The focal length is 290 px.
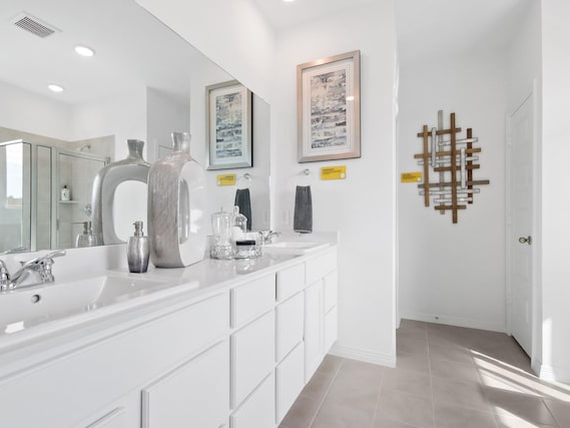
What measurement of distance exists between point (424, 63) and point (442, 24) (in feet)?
2.14

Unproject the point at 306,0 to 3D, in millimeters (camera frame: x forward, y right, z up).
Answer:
(2243, 159, 1644)

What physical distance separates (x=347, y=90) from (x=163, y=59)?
1436 millimetres

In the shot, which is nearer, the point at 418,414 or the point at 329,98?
the point at 418,414

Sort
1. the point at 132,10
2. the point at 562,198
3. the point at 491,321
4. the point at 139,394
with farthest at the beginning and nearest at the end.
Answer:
1. the point at 491,321
2. the point at 562,198
3. the point at 132,10
4. the point at 139,394

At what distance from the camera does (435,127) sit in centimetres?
320

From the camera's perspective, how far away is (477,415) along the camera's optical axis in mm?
1669

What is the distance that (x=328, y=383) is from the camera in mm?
1982

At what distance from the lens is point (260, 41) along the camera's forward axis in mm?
2363

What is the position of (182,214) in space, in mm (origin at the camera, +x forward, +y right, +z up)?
(1245, -442, 0)

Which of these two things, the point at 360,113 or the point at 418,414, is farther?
the point at 360,113

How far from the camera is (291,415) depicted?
65.2 inches

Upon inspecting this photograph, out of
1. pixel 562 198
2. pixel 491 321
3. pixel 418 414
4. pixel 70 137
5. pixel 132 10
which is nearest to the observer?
pixel 70 137

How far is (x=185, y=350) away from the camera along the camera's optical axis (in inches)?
32.4

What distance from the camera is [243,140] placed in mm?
2109

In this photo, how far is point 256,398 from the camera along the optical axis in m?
1.19

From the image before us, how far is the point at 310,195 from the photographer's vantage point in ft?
7.86

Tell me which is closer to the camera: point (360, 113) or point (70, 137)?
point (70, 137)

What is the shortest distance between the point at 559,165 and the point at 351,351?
200cm

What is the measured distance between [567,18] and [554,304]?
1969mm

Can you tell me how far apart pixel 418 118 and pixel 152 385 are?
3.50 meters

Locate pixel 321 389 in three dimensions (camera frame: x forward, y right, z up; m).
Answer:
(1.91, 0.23, -1.15)

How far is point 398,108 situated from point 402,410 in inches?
115
